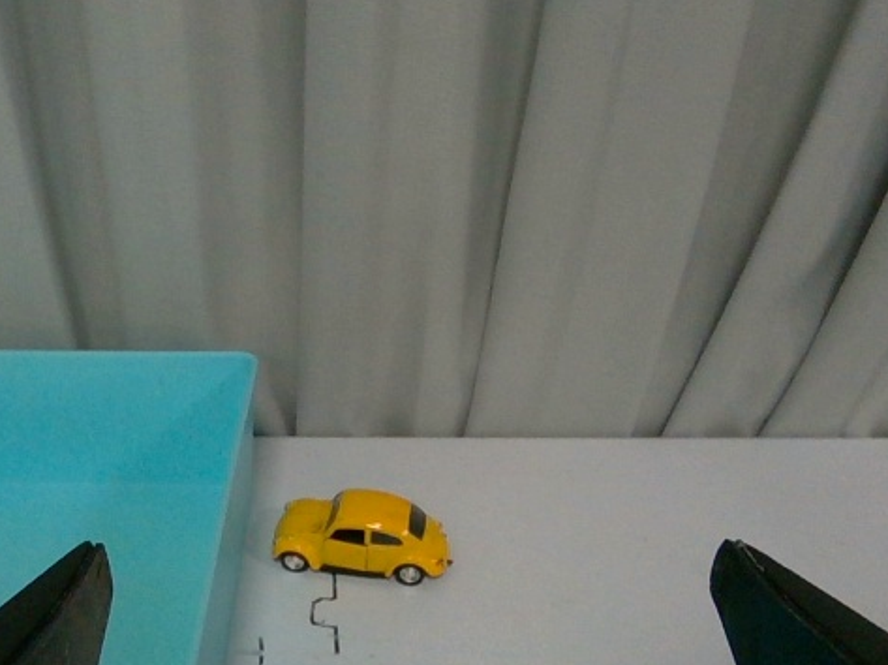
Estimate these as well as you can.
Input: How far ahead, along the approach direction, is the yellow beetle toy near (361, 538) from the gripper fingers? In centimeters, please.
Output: 25.5 centimeters
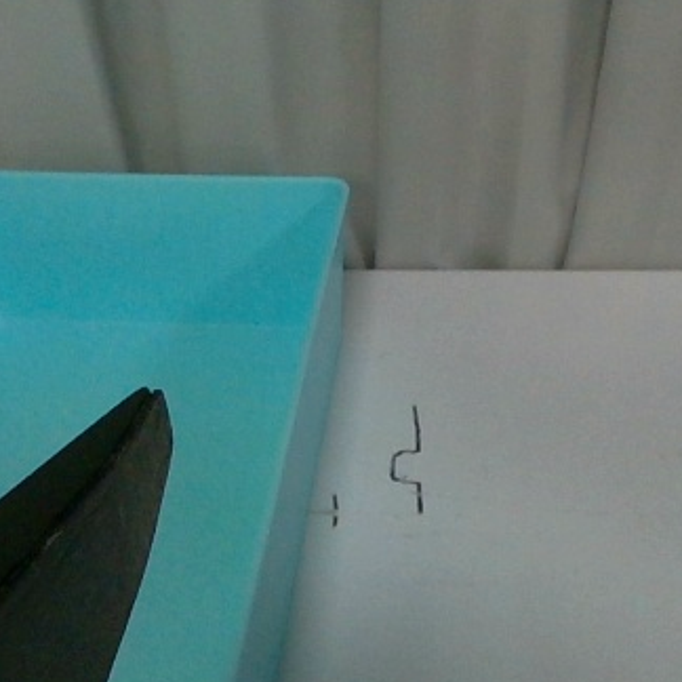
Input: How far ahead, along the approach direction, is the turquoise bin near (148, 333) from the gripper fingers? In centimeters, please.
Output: 32.6 centimeters
